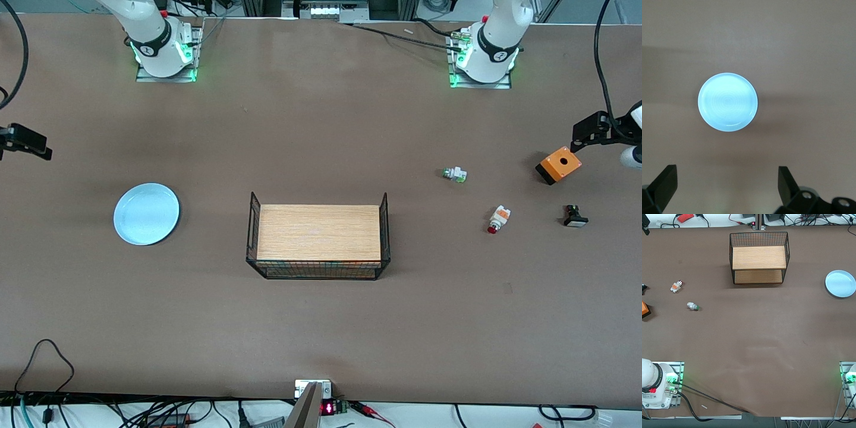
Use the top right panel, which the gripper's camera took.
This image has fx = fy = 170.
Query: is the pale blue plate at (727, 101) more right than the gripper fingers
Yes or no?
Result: No
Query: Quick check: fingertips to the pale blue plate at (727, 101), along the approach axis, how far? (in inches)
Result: 15.5
